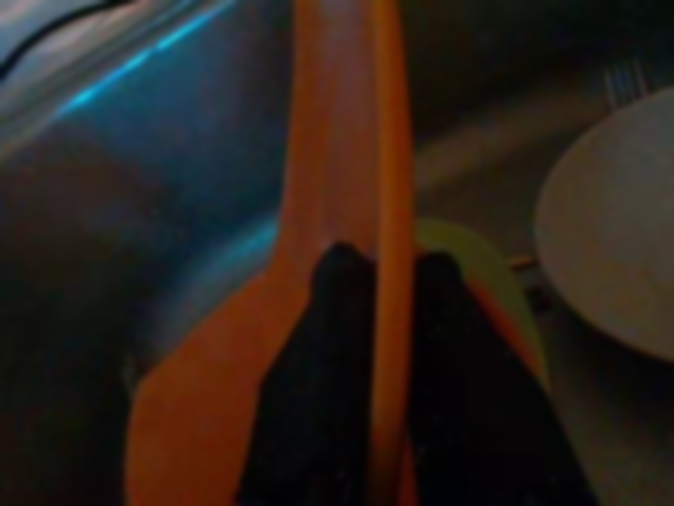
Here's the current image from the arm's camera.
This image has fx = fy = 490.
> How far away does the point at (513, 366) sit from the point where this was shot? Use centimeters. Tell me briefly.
6.4cm.
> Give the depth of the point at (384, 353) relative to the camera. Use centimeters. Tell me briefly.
6.5cm from the camera.
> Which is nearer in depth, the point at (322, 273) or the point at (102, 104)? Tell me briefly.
The point at (322, 273), by the look of it.
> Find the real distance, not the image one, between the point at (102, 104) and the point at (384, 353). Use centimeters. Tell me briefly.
Approximately 27.4cm.
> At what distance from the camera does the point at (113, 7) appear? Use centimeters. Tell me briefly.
The depth is 31.9cm.
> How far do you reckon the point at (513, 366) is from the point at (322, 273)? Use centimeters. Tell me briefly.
approx 3.5cm
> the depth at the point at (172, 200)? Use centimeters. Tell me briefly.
That's 31.2cm.
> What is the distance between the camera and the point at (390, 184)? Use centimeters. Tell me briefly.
Approximately 7.5cm.
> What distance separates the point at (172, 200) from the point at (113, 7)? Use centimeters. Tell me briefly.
Estimated: 13.9cm.
